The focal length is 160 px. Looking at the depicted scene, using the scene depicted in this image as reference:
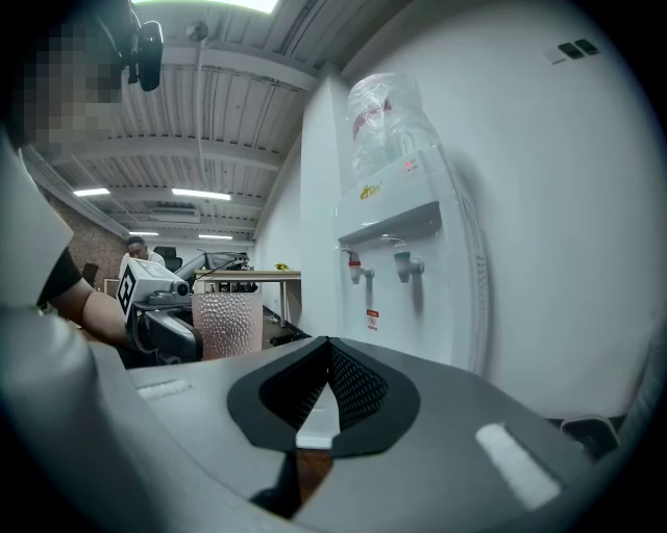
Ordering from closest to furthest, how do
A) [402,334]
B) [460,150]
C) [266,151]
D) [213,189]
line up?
[402,334] → [460,150] → [266,151] → [213,189]

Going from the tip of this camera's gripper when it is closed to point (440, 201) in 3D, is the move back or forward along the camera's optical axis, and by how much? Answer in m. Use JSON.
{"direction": "forward", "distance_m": 0.084}

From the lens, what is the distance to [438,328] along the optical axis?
0.686 ft

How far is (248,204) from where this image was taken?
150.38 inches

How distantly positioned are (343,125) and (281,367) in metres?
1.237

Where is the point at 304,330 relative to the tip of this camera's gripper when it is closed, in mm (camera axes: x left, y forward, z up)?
(177, 947, -442)

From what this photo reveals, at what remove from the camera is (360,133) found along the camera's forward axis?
1.242 feet

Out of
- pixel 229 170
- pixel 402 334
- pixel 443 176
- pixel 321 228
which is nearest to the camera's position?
pixel 443 176

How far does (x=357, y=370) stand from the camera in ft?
0.227

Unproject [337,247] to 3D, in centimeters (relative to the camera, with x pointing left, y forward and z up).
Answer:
(-1.6, 40.1, 3.4)

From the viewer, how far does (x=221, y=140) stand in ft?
6.432

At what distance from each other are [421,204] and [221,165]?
12.571 feet

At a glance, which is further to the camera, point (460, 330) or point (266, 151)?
point (266, 151)

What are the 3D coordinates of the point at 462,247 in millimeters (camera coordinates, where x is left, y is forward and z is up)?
(-170, 170, 17)

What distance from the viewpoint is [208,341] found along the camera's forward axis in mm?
115

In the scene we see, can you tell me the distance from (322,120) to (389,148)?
1.048 meters

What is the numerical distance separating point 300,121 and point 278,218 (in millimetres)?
1623

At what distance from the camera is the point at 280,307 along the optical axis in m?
2.279

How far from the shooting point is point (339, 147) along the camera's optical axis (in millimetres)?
787

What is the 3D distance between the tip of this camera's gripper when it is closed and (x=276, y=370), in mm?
50

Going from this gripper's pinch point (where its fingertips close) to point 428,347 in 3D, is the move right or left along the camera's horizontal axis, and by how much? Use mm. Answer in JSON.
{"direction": "right", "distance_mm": 170}

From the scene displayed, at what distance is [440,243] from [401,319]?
0.500ft

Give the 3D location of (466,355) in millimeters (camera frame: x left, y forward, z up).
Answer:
(-179, 151, -126)

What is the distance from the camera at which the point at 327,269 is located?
0.812m

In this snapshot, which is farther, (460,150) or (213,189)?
(213,189)

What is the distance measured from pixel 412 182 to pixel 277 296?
8.747ft

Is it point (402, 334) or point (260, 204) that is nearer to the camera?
point (402, 334)
